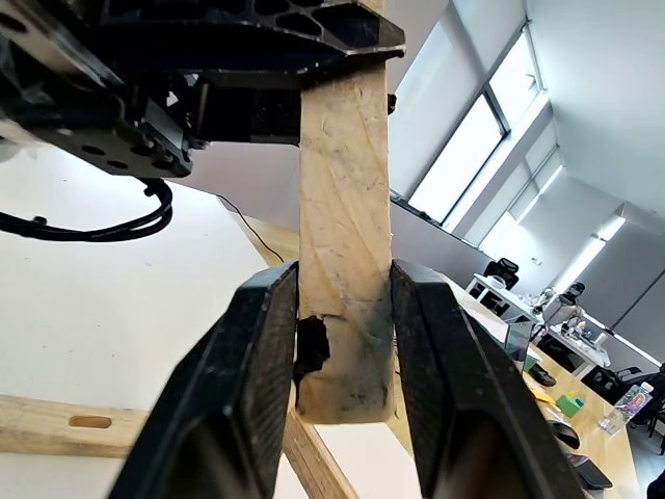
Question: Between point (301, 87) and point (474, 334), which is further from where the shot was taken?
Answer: point (301, 87)

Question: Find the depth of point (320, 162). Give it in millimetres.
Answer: 102 mm

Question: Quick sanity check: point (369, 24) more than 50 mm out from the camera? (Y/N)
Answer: Y

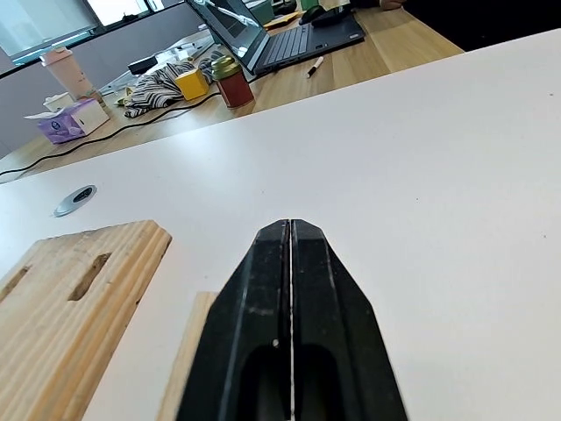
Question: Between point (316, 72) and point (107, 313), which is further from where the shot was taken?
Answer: point (316, 72)

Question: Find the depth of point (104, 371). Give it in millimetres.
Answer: 164 mm

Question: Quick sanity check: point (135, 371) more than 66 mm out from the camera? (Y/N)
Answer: Y

